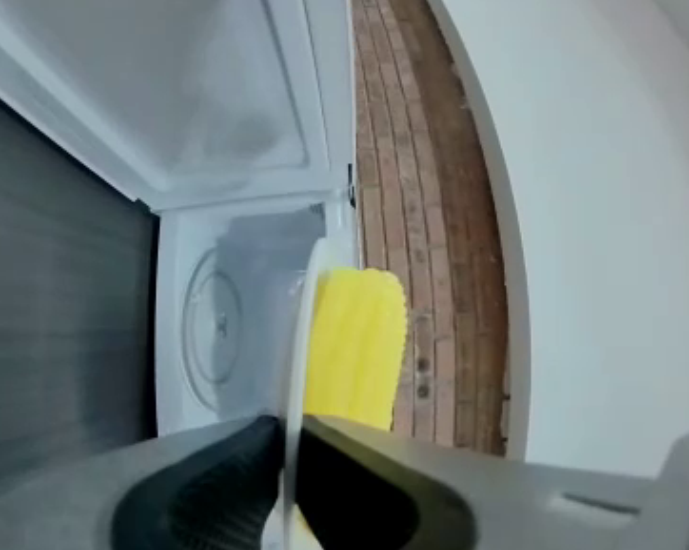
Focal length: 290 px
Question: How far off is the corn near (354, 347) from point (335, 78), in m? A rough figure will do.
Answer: 0.16 meters.

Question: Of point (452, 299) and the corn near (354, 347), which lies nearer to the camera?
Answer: The corn near (354, 347).

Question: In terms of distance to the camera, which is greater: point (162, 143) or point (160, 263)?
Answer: Point (160, 263).

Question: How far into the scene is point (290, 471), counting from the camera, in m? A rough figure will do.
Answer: 0.09 meters.

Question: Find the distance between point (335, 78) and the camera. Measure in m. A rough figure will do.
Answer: 0.16 meters.

